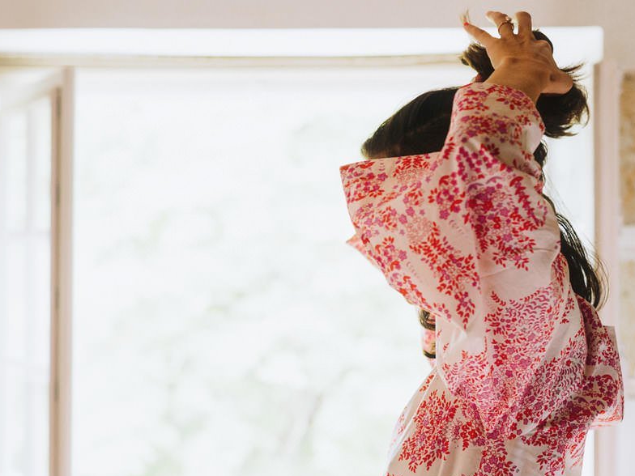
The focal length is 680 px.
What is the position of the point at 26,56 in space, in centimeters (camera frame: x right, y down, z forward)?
(-85, -53, 195)

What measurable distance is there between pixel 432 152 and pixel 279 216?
335cm

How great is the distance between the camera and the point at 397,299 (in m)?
4.33

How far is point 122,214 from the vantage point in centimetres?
419

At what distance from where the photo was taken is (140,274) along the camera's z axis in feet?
13.8

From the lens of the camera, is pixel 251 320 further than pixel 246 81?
Yes

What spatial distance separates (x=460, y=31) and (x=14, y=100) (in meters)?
1.16

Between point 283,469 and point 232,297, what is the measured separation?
4.13 feet

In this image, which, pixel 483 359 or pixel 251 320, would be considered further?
pixel 251 320

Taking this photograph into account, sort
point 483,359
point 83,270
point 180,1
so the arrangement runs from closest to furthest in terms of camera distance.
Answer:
point 483,359 → point 180,1 → point 83,270

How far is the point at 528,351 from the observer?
2.49 feet

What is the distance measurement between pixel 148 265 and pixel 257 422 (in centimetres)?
127

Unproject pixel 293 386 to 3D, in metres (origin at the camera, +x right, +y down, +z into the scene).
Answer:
(-0.16, 0.96, 4.35)

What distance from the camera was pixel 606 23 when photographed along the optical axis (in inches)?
65.5

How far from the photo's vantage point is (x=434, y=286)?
2.50 feet

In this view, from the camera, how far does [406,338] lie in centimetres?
441

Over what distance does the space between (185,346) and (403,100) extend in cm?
263

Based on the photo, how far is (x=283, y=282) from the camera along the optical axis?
14.0 ft

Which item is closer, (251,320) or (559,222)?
(559,222)

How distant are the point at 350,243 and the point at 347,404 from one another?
3722mm

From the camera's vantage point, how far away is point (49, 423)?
1.61m

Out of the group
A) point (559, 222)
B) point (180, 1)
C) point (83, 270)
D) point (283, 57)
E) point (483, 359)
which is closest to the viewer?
point (483, 359)

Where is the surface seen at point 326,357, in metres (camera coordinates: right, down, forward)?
(0.06, 0.77, 4.35)
